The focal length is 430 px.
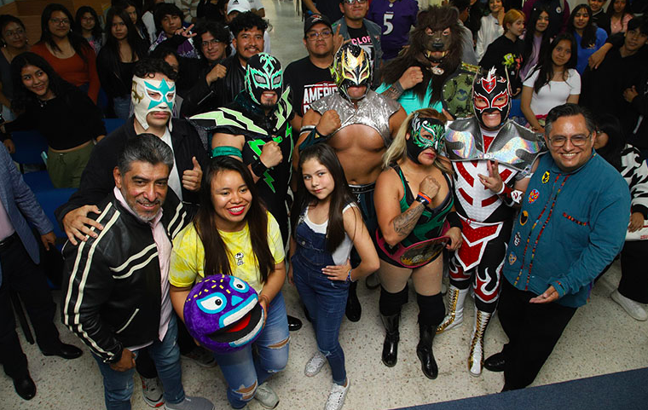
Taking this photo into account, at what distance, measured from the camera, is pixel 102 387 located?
2.70 m

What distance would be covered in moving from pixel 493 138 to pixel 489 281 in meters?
0.91

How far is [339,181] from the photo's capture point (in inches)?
87.4

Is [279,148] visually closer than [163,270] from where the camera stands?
No

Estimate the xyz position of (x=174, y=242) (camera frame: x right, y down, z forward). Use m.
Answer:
(-0.70, 0.17, 2.03)

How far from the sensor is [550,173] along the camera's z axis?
2235 millimetres

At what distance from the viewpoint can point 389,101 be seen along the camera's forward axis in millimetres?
2828

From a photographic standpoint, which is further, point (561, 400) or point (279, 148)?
point (279, 148)

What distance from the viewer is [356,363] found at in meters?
2.85

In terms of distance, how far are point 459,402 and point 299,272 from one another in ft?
4.28

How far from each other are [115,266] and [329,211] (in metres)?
1.02

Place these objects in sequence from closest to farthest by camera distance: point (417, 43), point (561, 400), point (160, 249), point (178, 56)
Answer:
1. point (561, 400)
2. point (160, 249)
3. point (417, 43)
4. point (178, 56)

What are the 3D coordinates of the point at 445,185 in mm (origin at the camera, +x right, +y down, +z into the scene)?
(692, -112, 2464)

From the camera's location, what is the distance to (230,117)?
251cm

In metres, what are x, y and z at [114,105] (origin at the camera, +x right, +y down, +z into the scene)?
(-2.10, -1.00, 4.35)

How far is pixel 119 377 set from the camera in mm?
2104

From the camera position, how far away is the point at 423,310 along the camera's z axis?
2742 mm

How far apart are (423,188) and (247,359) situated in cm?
124

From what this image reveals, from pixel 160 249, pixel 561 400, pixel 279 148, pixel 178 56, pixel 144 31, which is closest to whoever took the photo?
pixel 561 400

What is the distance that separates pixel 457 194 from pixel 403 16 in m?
3.06

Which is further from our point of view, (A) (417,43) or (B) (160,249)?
(A) (417,43)

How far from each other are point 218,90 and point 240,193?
1.60 m

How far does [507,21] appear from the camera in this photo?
4.81 m
